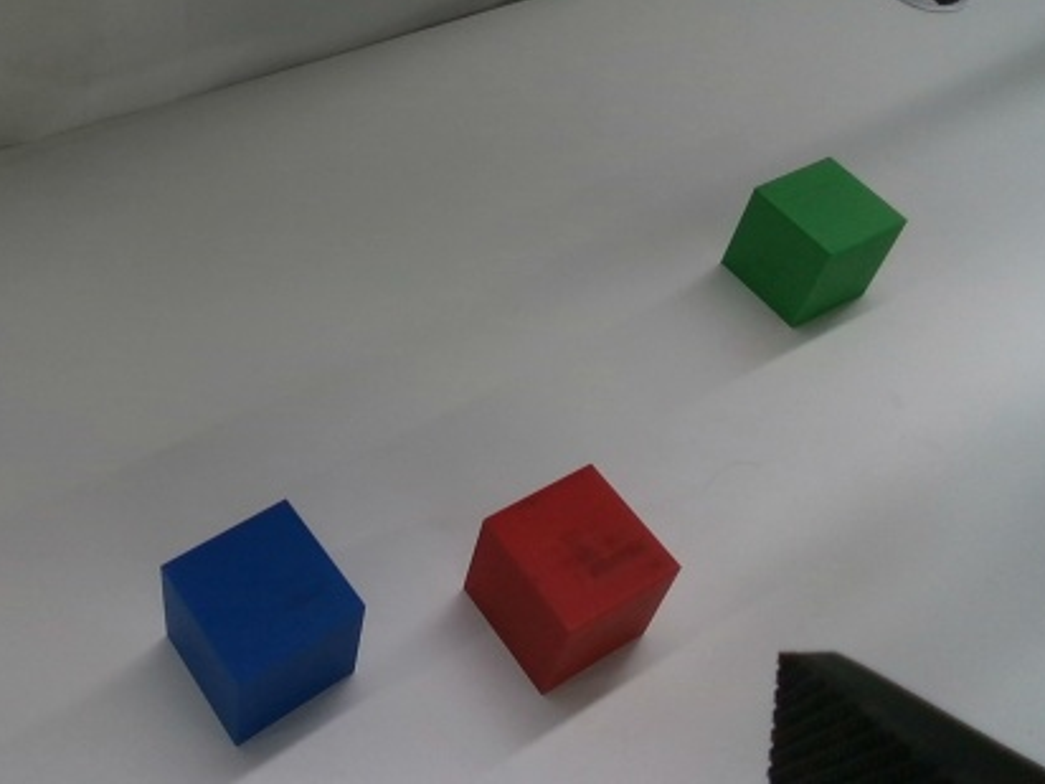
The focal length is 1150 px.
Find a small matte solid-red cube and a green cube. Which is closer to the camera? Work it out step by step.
Small matte solid-red cube: at (571, 569), depth ≈ 37.1 cm
Green cube: at (815, 237), depth ≈ 48.3 cm
Depths: 37.1 < 48.3
Closer to the camera: small matte solid-red cube
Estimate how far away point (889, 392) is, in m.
0.480
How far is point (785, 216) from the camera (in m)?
0.493
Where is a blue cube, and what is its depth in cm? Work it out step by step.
Position in the image: (262, 605)
Edges: (215, 539), (313, 696)
Size in pixels = sqrt((313 - 215)^2 + (696 - 539)^2) = 185 px
Actual size ≈ 6.4 cm
Distance from the camera = focal length * actual size / size in pixels = 1150 * 6.4 / 185 = 39.8 cm
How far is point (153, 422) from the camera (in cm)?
46.6
